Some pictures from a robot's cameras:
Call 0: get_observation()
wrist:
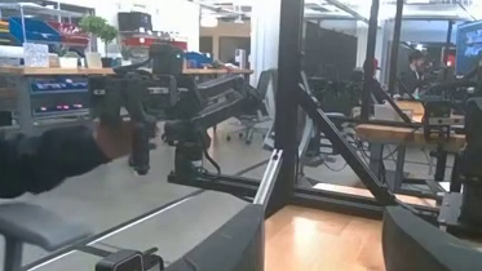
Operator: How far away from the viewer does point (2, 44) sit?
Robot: About 2.42 m
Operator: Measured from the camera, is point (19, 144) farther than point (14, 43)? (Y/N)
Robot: N
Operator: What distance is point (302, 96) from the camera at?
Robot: About 0.68 m
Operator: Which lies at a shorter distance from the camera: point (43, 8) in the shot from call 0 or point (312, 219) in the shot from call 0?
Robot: Point (312, 219) in the shot from call 0
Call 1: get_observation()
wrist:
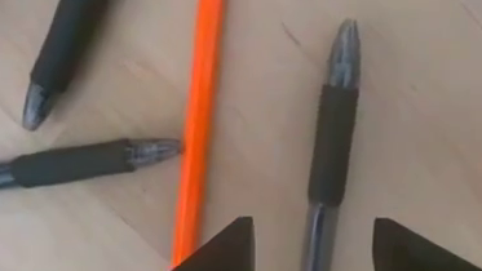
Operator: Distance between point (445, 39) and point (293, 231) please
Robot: About 0.07 m
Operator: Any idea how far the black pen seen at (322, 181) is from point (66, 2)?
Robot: About 0.09 m
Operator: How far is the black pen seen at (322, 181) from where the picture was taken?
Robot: About 0.12 m
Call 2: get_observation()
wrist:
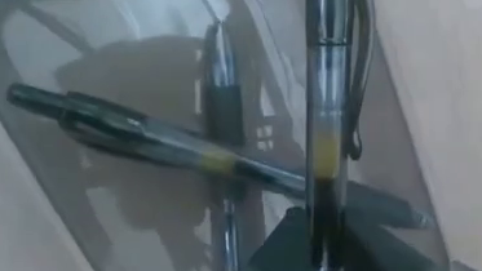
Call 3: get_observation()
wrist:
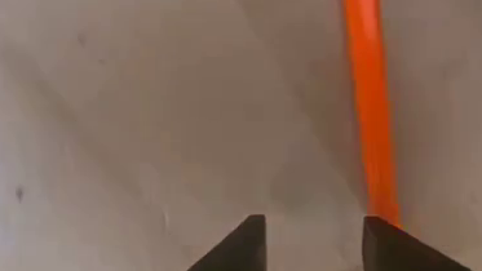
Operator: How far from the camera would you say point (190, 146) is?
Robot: About 0.11 m
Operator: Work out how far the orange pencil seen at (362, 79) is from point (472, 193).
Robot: About 0.05 m
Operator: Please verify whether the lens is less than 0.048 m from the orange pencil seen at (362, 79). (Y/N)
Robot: N
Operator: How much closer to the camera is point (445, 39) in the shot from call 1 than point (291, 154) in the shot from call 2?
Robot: 0.02 m
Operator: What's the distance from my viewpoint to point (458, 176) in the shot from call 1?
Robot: About 0.12 m
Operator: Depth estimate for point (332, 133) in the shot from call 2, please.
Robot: About 0.09 m
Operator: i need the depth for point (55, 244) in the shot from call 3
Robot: About 0.12 m
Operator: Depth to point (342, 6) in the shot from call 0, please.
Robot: About 4.37 m
